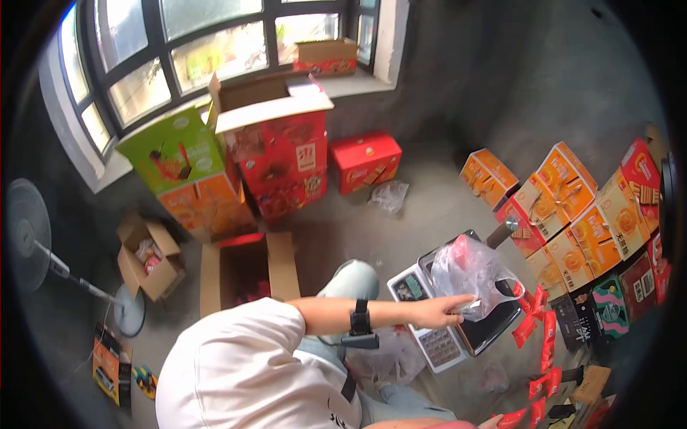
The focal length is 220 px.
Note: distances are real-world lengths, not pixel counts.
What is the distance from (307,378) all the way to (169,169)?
0.91 meters

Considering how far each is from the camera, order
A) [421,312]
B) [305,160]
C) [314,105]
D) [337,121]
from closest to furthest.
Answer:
[421,312] < [314,105] < [305,160] < [337,121]

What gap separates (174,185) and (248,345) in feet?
3.00

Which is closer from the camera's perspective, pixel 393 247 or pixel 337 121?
pixel 393 247

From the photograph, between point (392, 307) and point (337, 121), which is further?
point (337, 121)

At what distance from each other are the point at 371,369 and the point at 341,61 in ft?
6.02

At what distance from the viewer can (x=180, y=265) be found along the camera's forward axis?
3.085 feet

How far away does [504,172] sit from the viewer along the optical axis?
1.30m

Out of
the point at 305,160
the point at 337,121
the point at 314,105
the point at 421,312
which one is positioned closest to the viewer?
the point at 421,312

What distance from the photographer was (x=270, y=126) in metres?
0.78

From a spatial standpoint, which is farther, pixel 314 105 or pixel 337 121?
pixel 337 121

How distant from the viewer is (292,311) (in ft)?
1.16

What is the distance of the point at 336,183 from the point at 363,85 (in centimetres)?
68.7

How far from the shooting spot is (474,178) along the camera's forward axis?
1419 mm

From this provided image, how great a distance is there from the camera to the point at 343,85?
1327 mm

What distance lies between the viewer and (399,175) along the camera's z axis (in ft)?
5.10

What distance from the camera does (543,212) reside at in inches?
37.72

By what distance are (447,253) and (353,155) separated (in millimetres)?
880

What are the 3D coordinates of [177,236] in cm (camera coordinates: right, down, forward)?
(-97.7, 16.4, 103.5)

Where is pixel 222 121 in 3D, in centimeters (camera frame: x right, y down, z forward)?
(-42.1, -31.0, 64.7)

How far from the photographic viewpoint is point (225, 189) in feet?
3.03

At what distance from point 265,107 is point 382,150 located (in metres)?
0.83

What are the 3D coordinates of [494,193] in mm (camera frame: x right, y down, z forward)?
(1072, -108, 1273)
